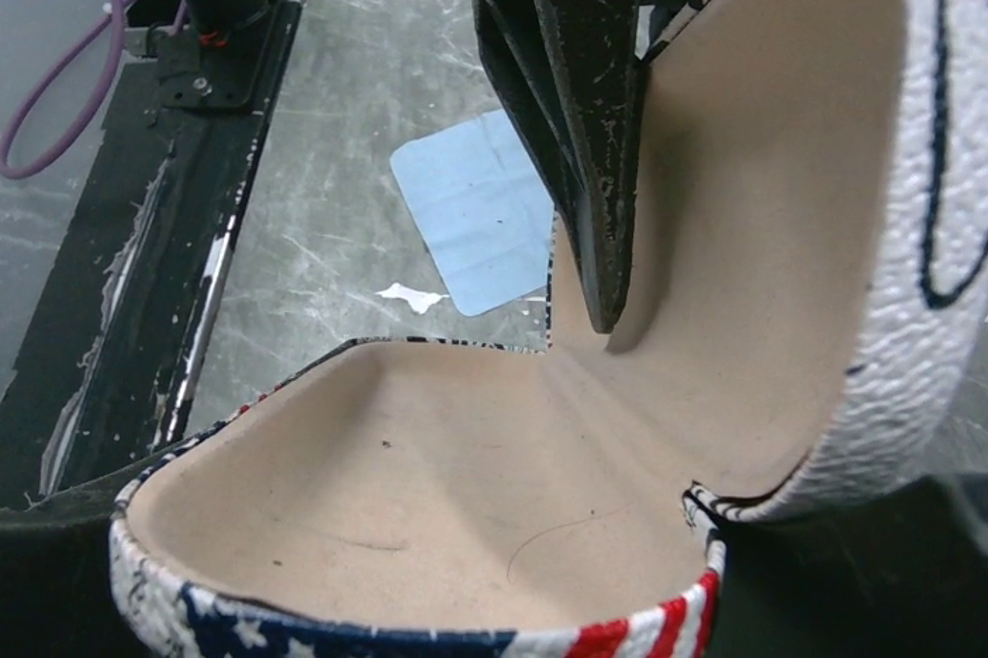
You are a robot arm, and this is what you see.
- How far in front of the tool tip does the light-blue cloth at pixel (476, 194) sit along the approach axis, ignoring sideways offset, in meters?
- approx. 0.240 m
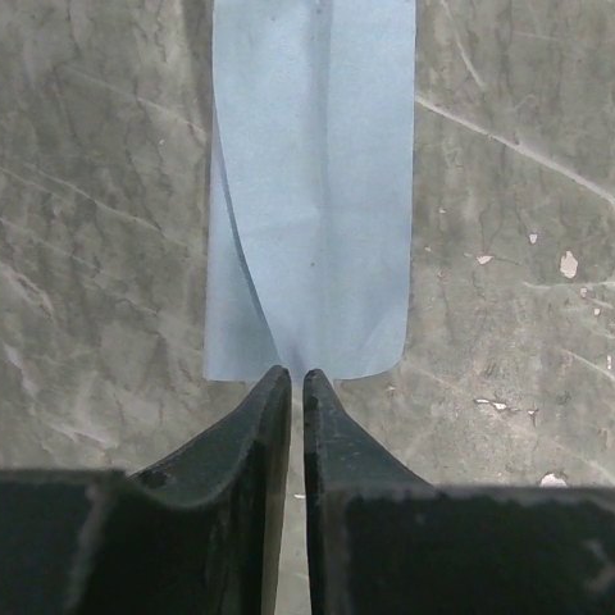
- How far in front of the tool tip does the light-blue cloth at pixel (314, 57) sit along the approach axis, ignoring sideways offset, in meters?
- approx. 0.088 m
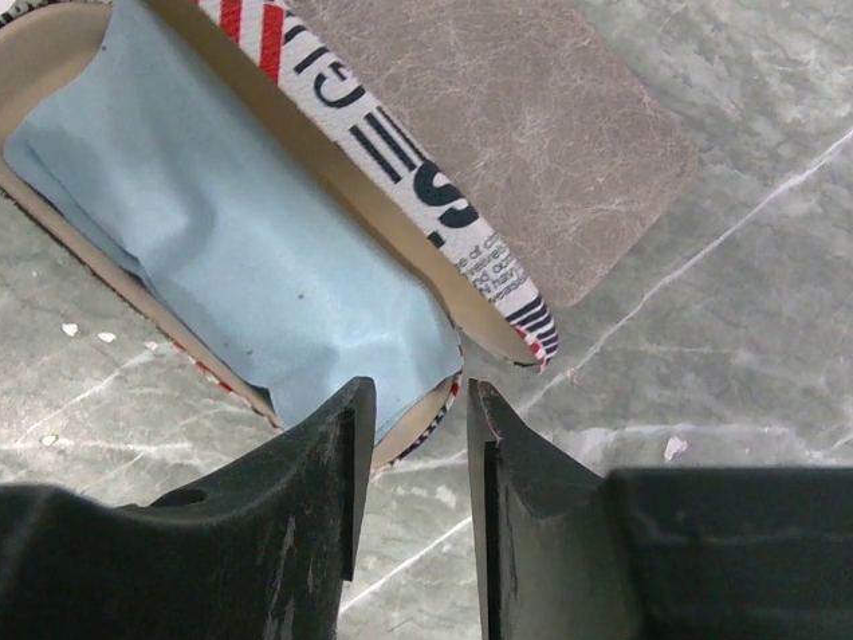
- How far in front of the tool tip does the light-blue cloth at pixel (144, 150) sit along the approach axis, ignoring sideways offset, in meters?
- approx. 0.061 m
